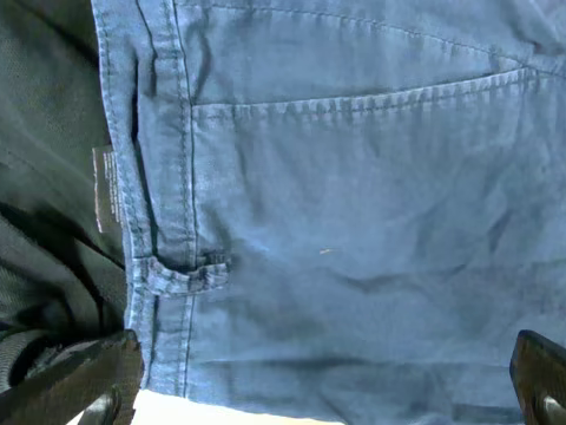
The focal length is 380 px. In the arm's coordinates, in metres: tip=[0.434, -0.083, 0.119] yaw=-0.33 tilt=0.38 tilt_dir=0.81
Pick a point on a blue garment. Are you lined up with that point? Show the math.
Blue garment: at (412, 165)
Going straight down, the gripper lands at: (292, 248)
Offset right in the image: about 0.070 m
Offset up in the image: about 0.047 m
Image right, in the arm's axes = (cos(yaw), sin(yaw)) = (cos(-0.33), sin(-0.33)) = (0.946, -0.324)
Image up, in the arm's axes = (-sin(yaw), cos(yaw)) = (0.324, 0.946)
Move = offset right * image right + offset up * image up = 0.070 * (0.946, -0.324) + 0.047 * (0.324, 0.946) = (0.081, 0.022) m
Goal = tip + move = (0.434, -0.083) + (0.081, 0.022) = (0.515, -0.061) m
Distance to move = sqrt(0.081^2 + 0.022^2) = 0.084 m
Lined up (within 0.02 m)? 0.084 >= 0.02, so no
